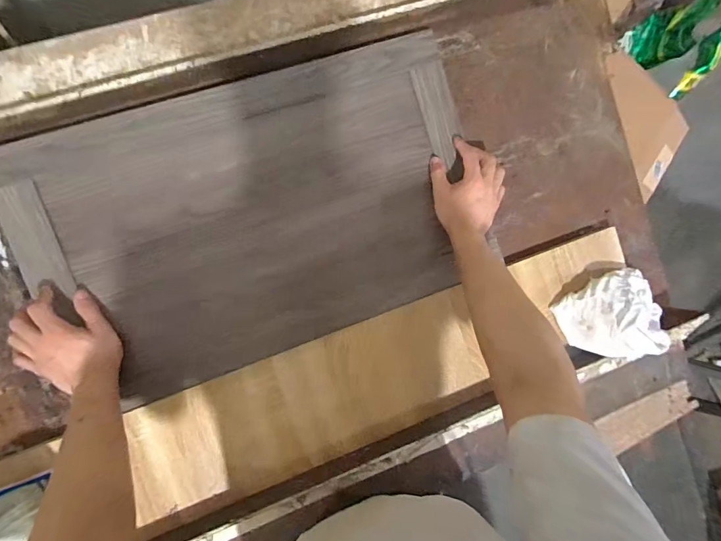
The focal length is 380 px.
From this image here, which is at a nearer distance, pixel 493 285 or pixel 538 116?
pixel 493 285

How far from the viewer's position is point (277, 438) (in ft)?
1.789

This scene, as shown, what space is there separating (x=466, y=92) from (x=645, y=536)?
1.936ft

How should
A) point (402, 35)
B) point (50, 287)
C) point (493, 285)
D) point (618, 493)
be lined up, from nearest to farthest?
point (618, 493), point (493, 285), point (50, 287), point (402, 35)

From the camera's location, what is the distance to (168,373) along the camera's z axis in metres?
0.531

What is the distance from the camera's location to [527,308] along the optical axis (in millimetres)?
427

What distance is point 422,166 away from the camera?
582 millimetres

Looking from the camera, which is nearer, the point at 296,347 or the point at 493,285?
the point at 493,285

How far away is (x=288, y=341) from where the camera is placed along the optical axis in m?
0.549

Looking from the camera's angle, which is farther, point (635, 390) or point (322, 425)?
point (635, 390)

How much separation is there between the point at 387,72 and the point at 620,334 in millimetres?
533

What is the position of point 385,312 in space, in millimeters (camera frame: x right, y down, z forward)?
(39, 65, 577)

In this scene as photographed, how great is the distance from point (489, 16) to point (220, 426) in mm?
763

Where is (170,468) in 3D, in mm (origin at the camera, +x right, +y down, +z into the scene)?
(-267, 278, 535)

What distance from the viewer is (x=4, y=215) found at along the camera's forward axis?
1.673ft

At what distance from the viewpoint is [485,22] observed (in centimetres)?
61.2

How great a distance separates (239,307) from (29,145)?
1.127 feet

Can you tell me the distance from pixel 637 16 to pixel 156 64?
5.575 ft

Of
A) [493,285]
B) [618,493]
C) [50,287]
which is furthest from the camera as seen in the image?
[50,287]

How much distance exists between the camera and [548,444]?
0.308 m

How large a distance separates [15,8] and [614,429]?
1621mm

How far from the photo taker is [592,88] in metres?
0.637

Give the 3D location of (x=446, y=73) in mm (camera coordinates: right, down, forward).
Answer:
(138, -318, 603)
